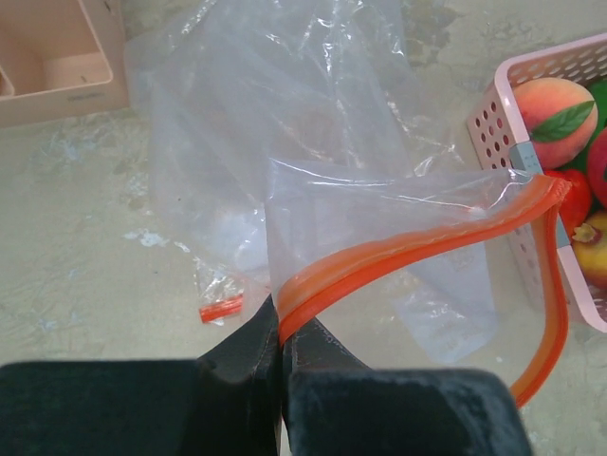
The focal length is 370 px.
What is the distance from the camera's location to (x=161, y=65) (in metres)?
0.355

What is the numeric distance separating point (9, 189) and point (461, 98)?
1.434 ft

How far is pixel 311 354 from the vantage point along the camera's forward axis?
8.0cm

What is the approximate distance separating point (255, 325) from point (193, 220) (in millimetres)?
251

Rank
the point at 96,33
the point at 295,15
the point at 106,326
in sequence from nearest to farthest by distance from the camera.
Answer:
1. the point at 96,33
2. the point at 106,326
3. the point at 295,15

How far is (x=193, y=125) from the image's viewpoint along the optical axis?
338 mm

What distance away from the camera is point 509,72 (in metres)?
0.281

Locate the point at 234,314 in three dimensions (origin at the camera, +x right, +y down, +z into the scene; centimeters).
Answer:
(-6.5, 7.3, 32.4)

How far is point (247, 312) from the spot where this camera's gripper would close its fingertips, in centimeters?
18.7

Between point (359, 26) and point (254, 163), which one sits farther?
point (359, 26)

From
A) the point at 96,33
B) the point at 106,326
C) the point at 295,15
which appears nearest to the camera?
the point at 96,33

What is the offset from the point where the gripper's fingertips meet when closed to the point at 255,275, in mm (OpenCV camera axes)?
(-38, 14, 175)

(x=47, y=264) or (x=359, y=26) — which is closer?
(x=47, y=264)

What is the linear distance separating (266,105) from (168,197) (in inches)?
4.80

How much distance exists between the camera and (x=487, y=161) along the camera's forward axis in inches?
12.92

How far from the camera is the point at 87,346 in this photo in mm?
318

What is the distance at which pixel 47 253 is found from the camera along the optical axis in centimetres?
32.9

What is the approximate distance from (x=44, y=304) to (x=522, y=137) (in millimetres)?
415

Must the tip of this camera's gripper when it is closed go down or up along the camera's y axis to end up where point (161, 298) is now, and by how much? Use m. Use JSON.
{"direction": "down", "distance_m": 0.035}

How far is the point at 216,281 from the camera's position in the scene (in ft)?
1.075

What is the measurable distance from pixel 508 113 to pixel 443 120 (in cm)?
9.1

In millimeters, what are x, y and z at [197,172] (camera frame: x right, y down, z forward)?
(-100, -53, 334)

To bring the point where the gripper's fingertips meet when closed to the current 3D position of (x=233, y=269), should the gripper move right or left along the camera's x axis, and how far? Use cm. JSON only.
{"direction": "left", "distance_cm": 5.8}

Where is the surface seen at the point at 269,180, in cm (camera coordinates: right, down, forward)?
(-3.4, -4.4, 32.7)

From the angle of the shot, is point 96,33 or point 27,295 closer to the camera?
point 96,33

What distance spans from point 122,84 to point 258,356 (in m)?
0.334

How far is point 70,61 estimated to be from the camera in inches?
13.90
